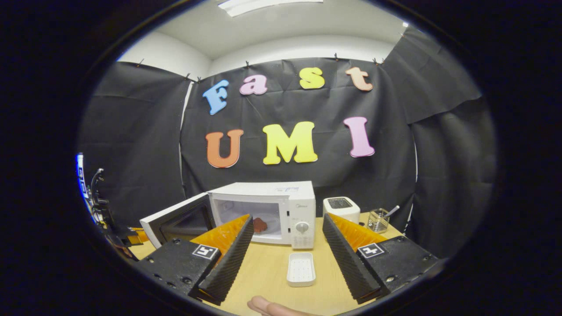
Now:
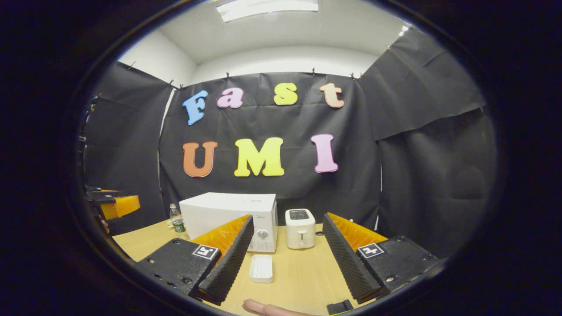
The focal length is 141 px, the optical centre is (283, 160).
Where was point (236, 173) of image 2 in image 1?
[265, 160]
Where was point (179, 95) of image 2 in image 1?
[197, 88]
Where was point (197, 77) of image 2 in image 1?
[214, 70]
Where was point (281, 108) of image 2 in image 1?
[308, 92]
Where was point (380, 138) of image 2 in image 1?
[412, 121]
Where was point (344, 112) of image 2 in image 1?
[374, 95]
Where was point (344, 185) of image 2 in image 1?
[380, 171]
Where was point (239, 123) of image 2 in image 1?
[265, 108]
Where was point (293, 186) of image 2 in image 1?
[328, 172]
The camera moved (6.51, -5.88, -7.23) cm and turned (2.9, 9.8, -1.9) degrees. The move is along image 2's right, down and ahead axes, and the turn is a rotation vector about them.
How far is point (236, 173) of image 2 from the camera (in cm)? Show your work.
Match in image 1: (265, 160)
Lens distortion: small
With the camera's turn undone = (265, 160) rotated by (-2.9, -9.8, 1.9) degrees = (240, 166)
Disparity in y = 166 - 173 = -7 px, too small to triangulate
Depth by eye ≈ 99.0 cm
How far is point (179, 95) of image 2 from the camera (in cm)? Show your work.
Match in image 1: (197, 88)
Lens distortion: too large to triangulate
Depth by eye ≈ 101.2 cm
